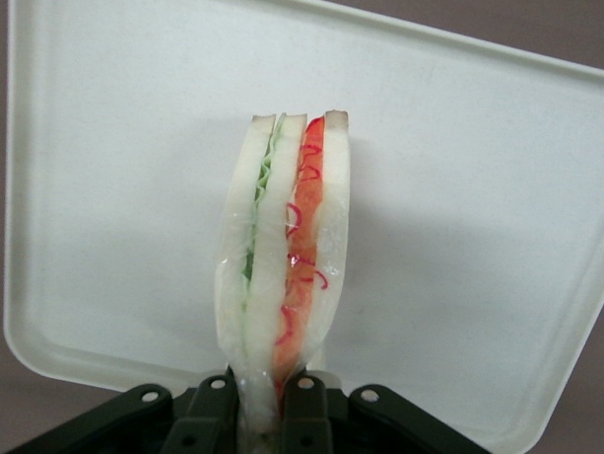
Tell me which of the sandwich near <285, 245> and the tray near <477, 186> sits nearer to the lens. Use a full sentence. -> Of the tray near <477, 186> and the sandwich near <285, 245>, the one nearer the lens is the sandwich.
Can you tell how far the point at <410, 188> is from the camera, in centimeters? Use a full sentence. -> The depth of the point at <410, 188> is 23.5 centimeters.
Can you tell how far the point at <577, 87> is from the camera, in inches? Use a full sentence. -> In this image, the depth of the point at <577, 87> is roughly 8.6 inches.
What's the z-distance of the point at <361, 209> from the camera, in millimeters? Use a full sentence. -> The depth of the point at <361, 209> is 239 millimeters.
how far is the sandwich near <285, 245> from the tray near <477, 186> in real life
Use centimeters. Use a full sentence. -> The Euclidean distance from the tray near <477, 186> to the sandwich near <285, 245> measures 16.1 centimeters.
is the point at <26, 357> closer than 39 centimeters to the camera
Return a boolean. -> true
